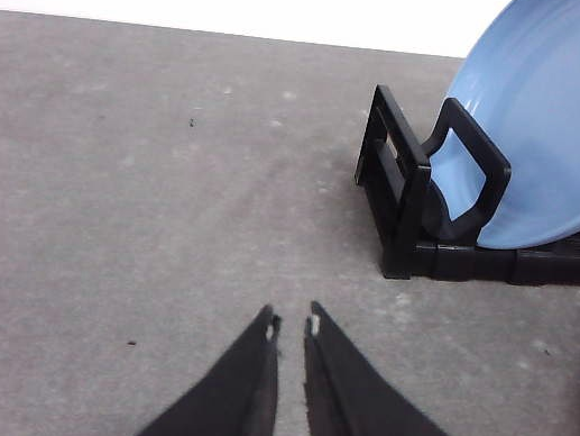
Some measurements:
### Depth estimate for the spot at pixel (56, 392), please.
A: 0.112 metres B: 0.227 metres C: 0.055 metres
B

### Along the viewing direction, how far away is the spot at pixel (431, 241)?
A: 0.144 metres B: 0.317 metres
B

### Which one is more distant from the lens: the spot at pixel (335, 308) or the spot at pixel (43, 2)?
A: the spot at pixel (335, 308) B: the spot at pixel (43, 2)
B

